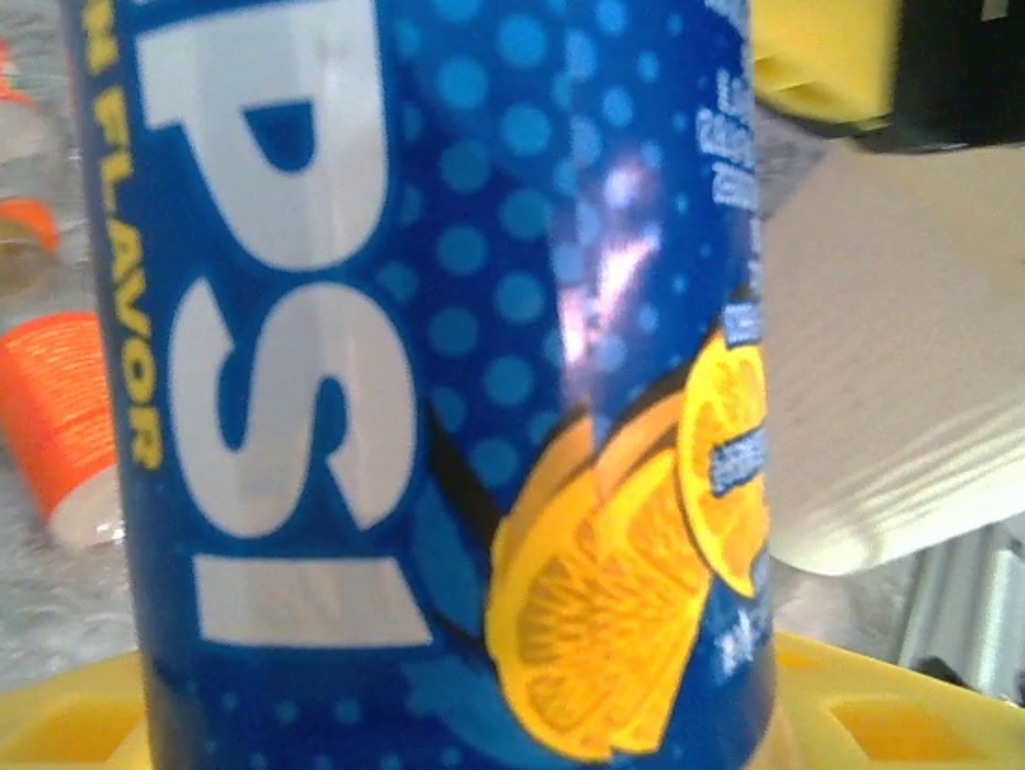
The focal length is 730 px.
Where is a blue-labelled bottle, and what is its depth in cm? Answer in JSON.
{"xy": [423, 192], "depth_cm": 4.9}
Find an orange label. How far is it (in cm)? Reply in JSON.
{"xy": [43, 377], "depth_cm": 27.5}
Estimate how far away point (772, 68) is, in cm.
13.5
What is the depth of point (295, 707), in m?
0.050
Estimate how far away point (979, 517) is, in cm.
39.9
